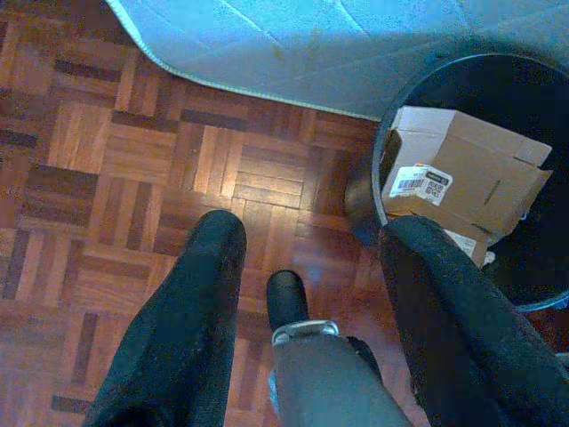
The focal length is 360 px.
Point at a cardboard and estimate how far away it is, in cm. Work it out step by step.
Location: (491, 162)
Edges: (451, 214), (480, 120)
Span in the image = √((480 - 451)² + (214 - 120)²) = 98 px
Real span ≈ 14.0 cm
Distance = focal length · real span / span in the image = 360 · 14.0 / 98 = 51.4 cm
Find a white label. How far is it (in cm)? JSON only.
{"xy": [423, 181], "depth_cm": 54.6}
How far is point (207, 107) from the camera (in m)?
0.68
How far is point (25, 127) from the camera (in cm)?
66.1
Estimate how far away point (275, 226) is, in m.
0.67
